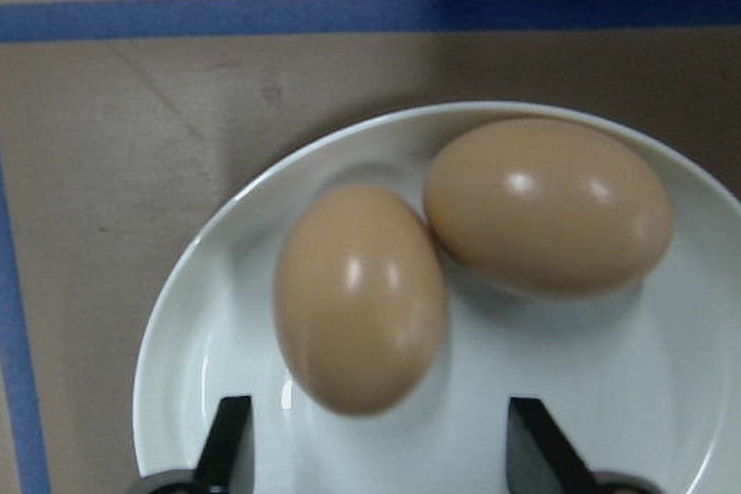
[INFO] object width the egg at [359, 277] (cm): 4.2
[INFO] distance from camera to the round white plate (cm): 19.2
